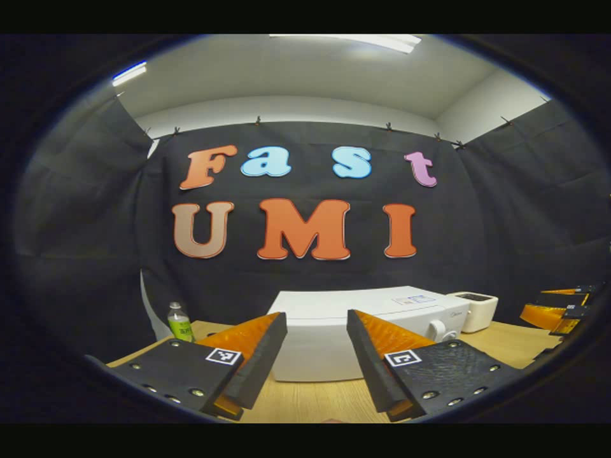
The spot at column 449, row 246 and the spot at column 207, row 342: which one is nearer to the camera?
The spot at column 207, row 342.

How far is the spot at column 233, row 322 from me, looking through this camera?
Roughly 701 mm.

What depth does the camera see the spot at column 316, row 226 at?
Roughly 743 mm.

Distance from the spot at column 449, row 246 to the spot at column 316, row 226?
Roughly 564 mm.

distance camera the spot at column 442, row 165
Roughly 765 mm.

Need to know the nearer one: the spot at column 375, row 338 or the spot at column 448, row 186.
The spot at column 375, row 338.

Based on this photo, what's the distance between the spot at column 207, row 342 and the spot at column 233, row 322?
Roughly 744 mm.

